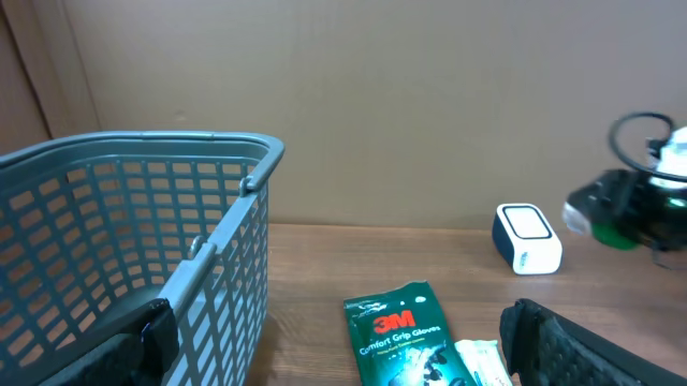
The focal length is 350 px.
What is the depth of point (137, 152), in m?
0.466
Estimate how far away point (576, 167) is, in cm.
69.7
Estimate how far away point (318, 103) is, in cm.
67.9
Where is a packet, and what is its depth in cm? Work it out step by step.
Pixel: (404, 349)
Endpoints: (355, 357), (449, 332)
Span in pixels = sqrt((449 - 355)**2 + (357 - 332)**2) = 97 px
Actual span ~ 12.9 cm
Depth = focal length * actual span / span in pixels = 350 * 12.9 / 97 = 46.5 cm
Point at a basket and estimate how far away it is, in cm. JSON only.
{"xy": [122, 198], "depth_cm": 50.3}
